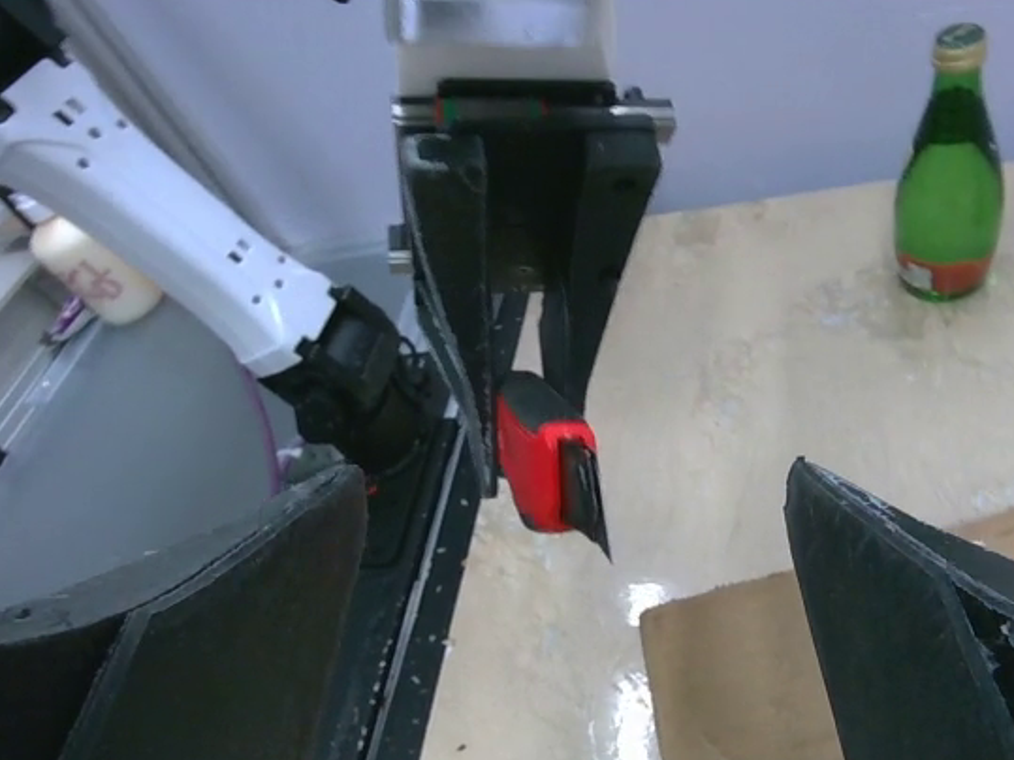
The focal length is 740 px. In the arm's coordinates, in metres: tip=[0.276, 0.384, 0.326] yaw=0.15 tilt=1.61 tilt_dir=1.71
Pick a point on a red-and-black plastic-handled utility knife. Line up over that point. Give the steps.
Red-and-black plastic-handled utility knife: at (546, 439)
Spot straight below the gripper: (679, 688)
Gap right in the picture ~ -0.007 m
Gap up in the picture ~ 0.017 m
Picture right, in the arm's axes = (cos(yaw), sin(yaw)) = (cos(0.15), sin(0.15)) = (0.989, 0.149)
Picture up, in the arm's axes = (-sin(yaw), cos(yaw)) = (-0.149, 0.989)
Move = gap right * picture right + gap up * picture up = -0.007 * (0.989, 0.149) + 0.017 * (-0.149, 0.989) = (-0.009, 0.016) m
Goal = tip + move = (0.276, 0.384) + (-0.009, 0.016) = (0.267, 0.400) m
Distance to move = sqrt((-0.009)**2 + 0.016**2) = 0.018 m
Already lined up (within 0.02 m)? 0.018 < 0.02, so yes
